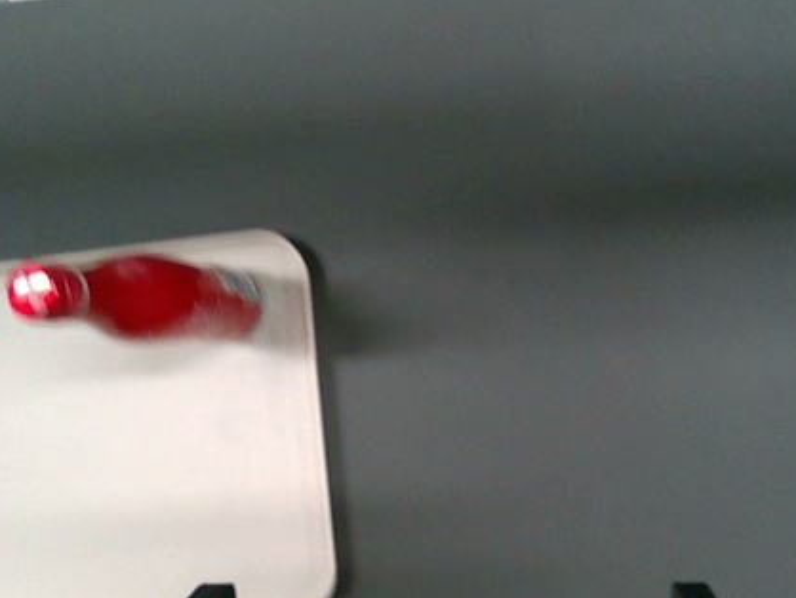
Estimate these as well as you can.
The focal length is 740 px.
how wide is the bottle @ (x=143, y=296), more than 0.02 m? (Y/N)

Y

Depth estimate for the bottle @ (x=143, y=296), please.

0.385 m

